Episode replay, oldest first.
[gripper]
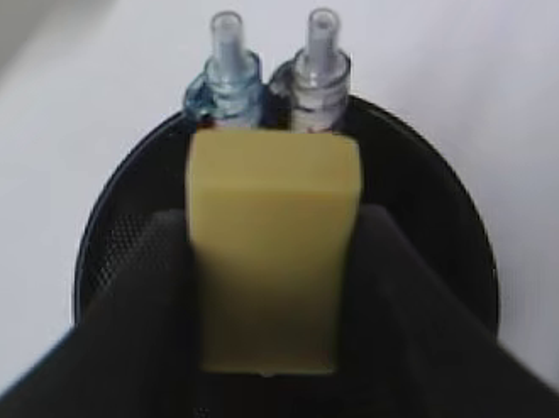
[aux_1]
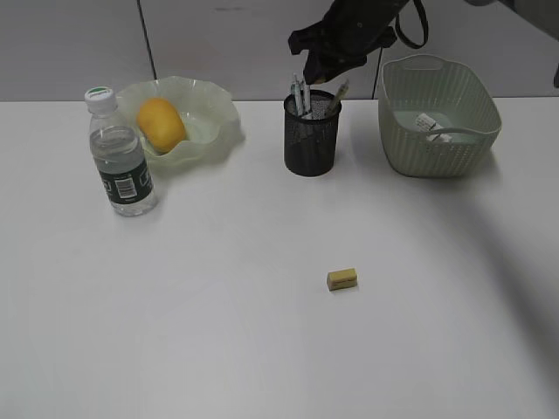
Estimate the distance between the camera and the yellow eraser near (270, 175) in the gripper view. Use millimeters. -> 106
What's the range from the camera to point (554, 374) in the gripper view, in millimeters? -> 238
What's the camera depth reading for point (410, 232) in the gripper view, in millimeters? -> 167
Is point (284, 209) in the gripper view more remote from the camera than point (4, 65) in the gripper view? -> No.
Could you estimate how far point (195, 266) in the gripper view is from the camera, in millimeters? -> 108
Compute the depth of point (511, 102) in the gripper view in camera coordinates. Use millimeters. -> 240
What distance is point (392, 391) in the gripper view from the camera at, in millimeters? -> 87
